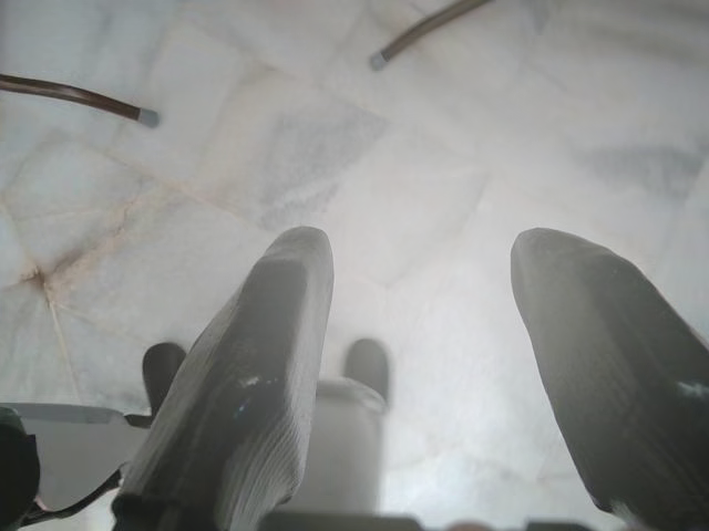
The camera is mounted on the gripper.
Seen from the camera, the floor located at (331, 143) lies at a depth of 70.9 centimeters.
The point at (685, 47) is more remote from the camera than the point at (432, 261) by 10.3 centimeters.
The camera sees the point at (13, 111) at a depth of 73.7 centimeters.
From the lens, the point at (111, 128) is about 72.4 centimeters away.
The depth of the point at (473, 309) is 66.1 centimeters.
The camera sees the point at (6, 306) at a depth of 67.5 centimeters.
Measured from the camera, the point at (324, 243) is 9.1 centimeters away.
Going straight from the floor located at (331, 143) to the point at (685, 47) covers 64.2 centimeters.
